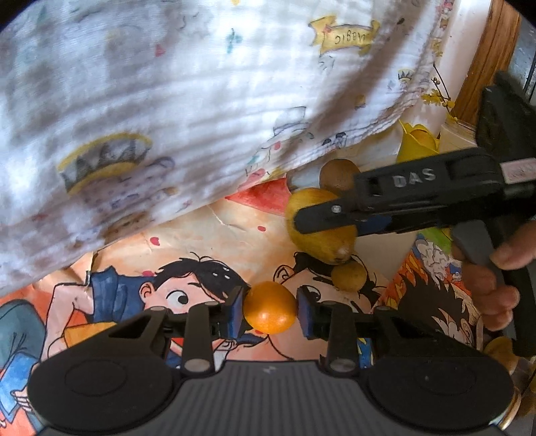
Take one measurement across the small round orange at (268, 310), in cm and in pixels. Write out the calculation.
True span ≈ 2.9 cm
Endpoints: (260, 331), (280, 284)
Apparent span = √((280 - 260)² + (331 - 284)²) = 51 px
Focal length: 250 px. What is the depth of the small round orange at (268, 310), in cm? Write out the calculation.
Depth = focal length × true span / apparent span = 250 × 2.9 / 51 = 14.2 cm
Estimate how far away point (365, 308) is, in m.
0.190
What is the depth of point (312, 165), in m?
0.276
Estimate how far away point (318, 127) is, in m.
0.195
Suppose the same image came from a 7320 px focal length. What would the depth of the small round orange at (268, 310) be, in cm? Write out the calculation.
Depth = focal length × true span / apparent span = 7320 × 2.9 / 51 = 416.2 cm
